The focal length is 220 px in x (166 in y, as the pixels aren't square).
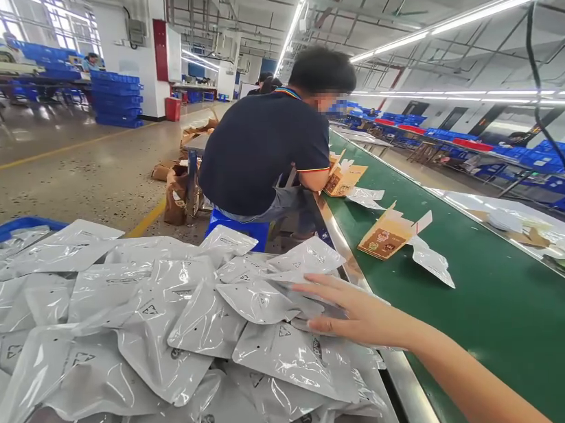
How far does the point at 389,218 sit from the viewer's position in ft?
1.754

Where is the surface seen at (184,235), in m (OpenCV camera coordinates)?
(-0.682, 0.220, 1.453)

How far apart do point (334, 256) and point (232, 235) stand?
0.711 ft

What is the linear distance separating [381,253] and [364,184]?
0.724 m

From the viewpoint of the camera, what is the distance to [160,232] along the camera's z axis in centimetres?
144.4

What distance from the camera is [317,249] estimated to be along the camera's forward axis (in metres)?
0.483

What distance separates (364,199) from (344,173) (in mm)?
154

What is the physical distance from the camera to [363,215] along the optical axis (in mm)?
802

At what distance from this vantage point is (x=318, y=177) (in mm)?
809

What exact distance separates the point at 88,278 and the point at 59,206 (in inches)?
73.55

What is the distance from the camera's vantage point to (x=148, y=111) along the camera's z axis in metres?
4.055

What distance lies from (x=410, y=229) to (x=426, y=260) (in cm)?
12.8

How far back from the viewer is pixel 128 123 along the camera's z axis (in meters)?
3.633

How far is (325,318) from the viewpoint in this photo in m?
0.256

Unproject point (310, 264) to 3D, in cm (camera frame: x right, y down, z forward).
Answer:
(5.4, 14.2, 44.9)

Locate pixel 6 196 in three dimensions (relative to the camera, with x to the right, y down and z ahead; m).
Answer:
(-2.111, -0.145, 1.461)

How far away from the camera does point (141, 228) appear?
56.72 inches
